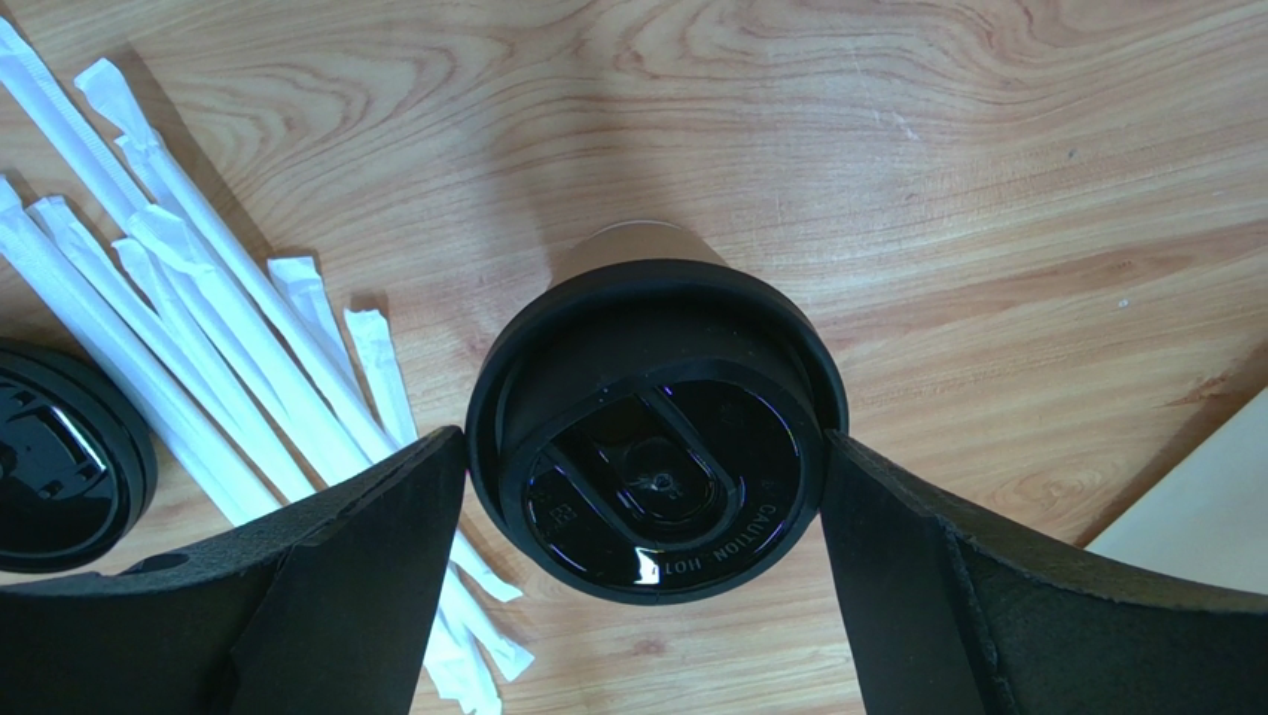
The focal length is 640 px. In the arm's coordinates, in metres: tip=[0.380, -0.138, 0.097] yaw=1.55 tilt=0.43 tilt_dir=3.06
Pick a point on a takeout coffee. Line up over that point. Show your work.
Takeout coffee: pixel (655, 434)
Where the gripper would land: (639, 442)
Offset right in the picture ≈ 0.004 m
Offset up in the picture ≈ 0.010 m
Picture right, in the arm's axes = (cos(yaw), sin(yaw)) = (cos(1.55), sin(1.55)) = (0.021, 1.000)
Picture up, in the arm's axes = (-sin(yaw), cos(yaw)) = (-1.000, 0.021)
Move = offset right · picture right + offset up · picture up = 0.004 · (0.021, 1.000) + 0.010 · (-1.000, 0.021) = (-0.010, 0.004) m
New position = tip + move = (0.380, -0.138) + (-0.010, 0.004) = (0.370, -0.134) m
Length of the move = √((-0.010)² + 0.004²) = 0.011 m
Lined up before the move (within 0.02 m)? 0.011 < 0.02, so yes
